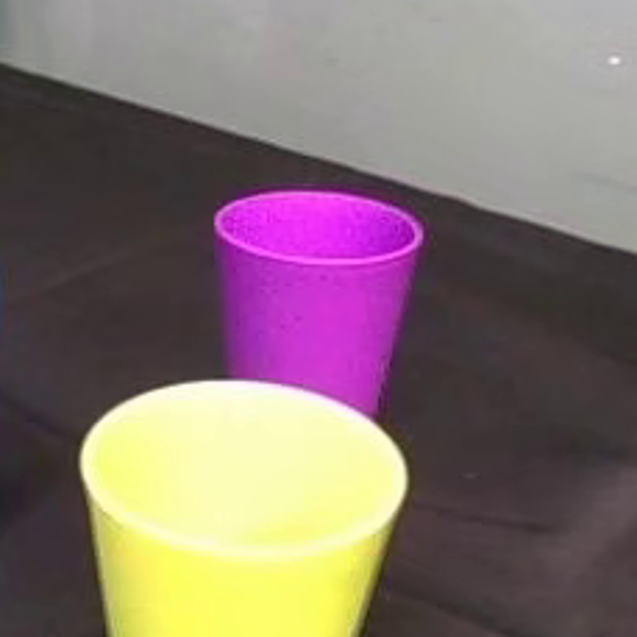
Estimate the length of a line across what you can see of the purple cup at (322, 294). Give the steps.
Physical span ≈ 5.6 cm
Endpoints: (221, 268), (402, 315)
Apparent span = sqrt((402 - 221)^2 + (315 - 268)^2) = 187 px
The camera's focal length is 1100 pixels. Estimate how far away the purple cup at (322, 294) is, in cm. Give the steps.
Distance = focal length * physical span / apparent span = 1100 * 5.6 / 187 = 32.9 cm
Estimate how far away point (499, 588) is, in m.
0.32
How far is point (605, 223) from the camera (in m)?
0.85
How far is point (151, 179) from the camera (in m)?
0.63
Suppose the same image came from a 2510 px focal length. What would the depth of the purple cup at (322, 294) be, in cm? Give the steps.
Distance = focal length * physical span / apparent span = 2510 * 5.6 / 187 = 75.2 cm
